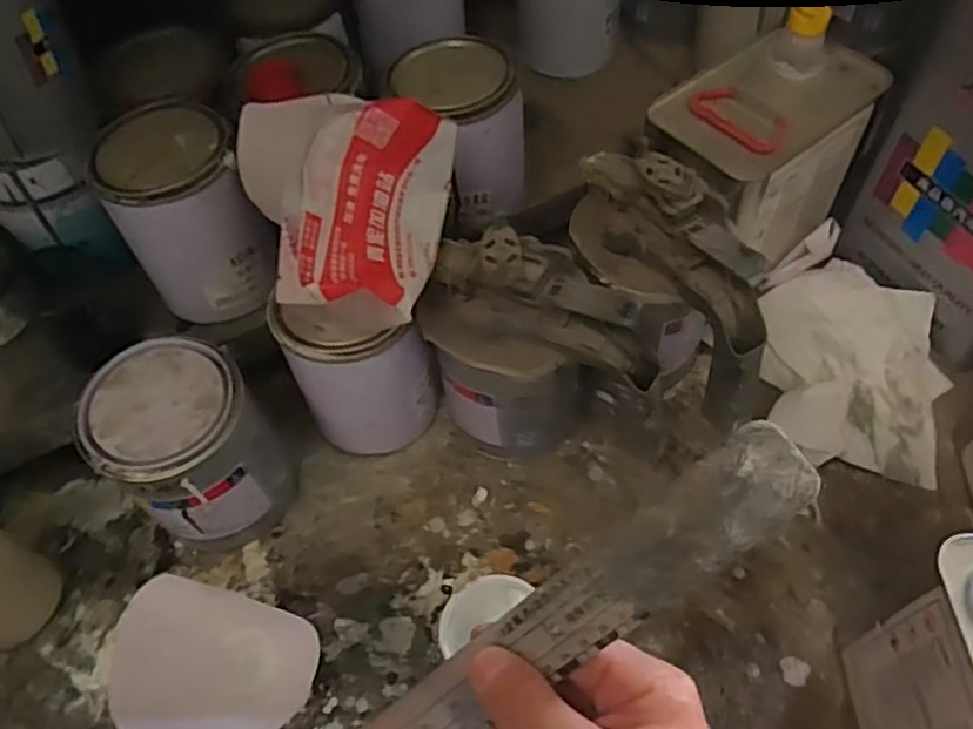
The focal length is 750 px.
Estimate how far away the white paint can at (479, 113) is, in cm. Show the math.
Edges: (417, 46), (514, 212)
True span ≈ 15.8 cm
Span in the image = sqrt((514 - 417)^2 + (212 - 46)^2) = 192 px
Depth = focal length * true span / span in the image = 750 * 15.8 / 192 = 61.7 cm
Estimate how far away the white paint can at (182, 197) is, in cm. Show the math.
Edges: (143, 104), (238, 319)
True span ≈ 18.7 cm
Span in the image = sqrt((238 - 143)^2 + (319 - 104)^2) = 235 px
Depth = focal length * true span / span in the image = 750 * 18.7 / 235 = 59.7 cm
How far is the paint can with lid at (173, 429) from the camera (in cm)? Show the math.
Edges: (118, 353), (252, 537)
True span ≈ 16.7 cm
Span in the image = sqrt((252 - 118)^2 + (537 - 353)^2) = 228 px
Depth = focal length * true span / span in the image = 750 * 16.7 / 228 = 54.9 cm
